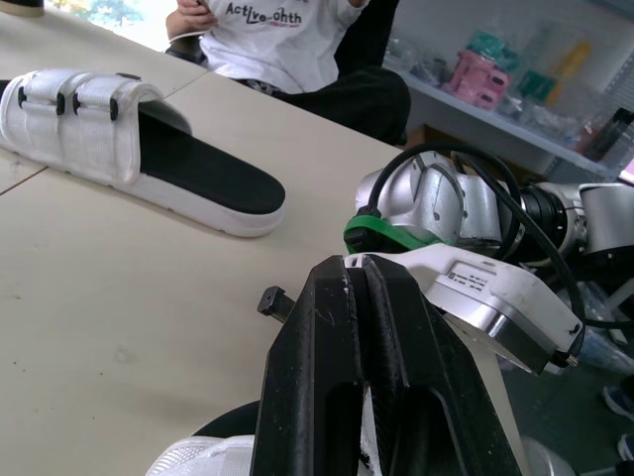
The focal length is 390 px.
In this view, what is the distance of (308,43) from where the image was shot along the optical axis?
3.343 ft

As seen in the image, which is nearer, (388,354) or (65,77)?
(388,354)

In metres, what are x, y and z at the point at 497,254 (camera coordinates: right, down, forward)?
(0.109, 0.009, 0.236)

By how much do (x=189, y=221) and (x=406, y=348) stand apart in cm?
27.8

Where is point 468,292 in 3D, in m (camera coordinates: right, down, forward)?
(0.054, 0.019, 0.139)

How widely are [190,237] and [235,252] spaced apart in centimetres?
3.6

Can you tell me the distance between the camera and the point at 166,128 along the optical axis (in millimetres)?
353

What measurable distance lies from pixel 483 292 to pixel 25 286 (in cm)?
24.2

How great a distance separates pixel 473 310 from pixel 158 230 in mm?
237

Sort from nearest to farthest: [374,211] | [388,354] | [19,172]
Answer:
[388,354]
[374,211]
[19,172]

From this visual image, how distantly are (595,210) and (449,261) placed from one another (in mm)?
206

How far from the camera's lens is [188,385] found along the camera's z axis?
0.212 meters

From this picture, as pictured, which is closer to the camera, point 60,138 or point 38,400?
point 38,400

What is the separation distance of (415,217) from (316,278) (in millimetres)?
136

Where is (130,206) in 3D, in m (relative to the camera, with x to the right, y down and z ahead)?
(-0.145, -0.025, 0.301)

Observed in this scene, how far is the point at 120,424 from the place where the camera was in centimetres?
18.6

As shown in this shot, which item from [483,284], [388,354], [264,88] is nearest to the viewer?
[388,354]

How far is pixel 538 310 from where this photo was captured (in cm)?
13.1

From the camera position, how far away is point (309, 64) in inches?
40.17

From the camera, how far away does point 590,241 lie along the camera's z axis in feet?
0.923

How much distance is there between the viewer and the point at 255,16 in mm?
982

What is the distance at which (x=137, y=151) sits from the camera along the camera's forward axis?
288 mm
